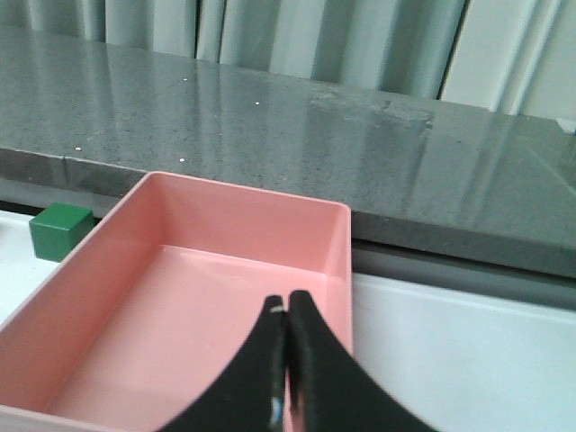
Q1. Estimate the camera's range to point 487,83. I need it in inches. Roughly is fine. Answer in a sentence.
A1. Point 487,83 has a depth from the camera of 42 in.

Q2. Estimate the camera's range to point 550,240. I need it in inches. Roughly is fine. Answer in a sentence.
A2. Point 550,240 has a depth from the camera of 21 in.

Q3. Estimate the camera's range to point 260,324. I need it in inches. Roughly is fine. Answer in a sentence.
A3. Point 260,324 has a depth from the camera of 4 in.

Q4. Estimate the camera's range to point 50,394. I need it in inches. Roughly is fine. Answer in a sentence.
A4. Point 50,394 has a depth from the camera of 14 in.

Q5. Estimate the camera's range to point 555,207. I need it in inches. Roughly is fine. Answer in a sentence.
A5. Point 555,207 has a depth from the camera of 25 in.

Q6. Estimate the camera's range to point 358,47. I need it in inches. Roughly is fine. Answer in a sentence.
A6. Point 358,47 has a depth from the camera of 43 in.

